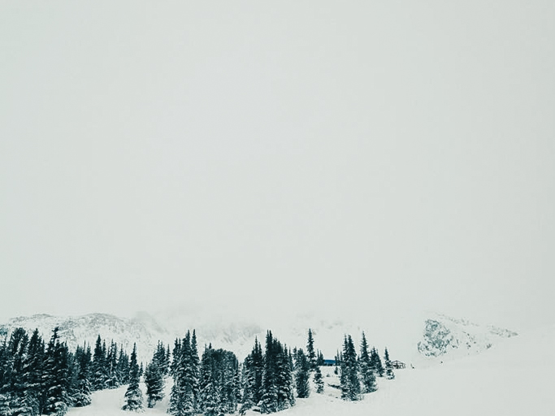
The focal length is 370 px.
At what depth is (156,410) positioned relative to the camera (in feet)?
207

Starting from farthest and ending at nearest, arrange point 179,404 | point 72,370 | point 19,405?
point 72,370 → point 179,404 → point 19,405

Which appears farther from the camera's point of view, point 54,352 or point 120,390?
point 120,390

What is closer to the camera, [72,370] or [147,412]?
[147,412]

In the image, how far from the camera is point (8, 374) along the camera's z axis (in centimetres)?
5421

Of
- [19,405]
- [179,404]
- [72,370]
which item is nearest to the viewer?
[19,405]

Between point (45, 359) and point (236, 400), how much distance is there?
40402mm

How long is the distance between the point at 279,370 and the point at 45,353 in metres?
35.4

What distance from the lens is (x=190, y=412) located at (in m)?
60.1

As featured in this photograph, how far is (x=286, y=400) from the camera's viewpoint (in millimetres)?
59094

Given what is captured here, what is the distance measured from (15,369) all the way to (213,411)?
31863mm

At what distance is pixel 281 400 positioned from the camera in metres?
58.9

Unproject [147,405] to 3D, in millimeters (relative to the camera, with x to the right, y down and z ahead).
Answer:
(-23646, 35956, 66099)

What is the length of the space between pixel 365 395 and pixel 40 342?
2072 inches

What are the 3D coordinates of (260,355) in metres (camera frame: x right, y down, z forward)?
(-3.52, 29.48, 73.64)

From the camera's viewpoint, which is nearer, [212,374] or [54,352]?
[54,352]

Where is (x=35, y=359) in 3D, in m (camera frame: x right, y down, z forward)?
(-33.24, 20.86, 49.18)

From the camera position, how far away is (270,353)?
2515 inches

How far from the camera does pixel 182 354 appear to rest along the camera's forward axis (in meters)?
63.9

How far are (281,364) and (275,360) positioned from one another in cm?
127

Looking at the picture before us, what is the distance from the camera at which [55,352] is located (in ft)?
169

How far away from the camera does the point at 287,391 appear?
59.6m

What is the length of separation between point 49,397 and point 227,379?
33.3m
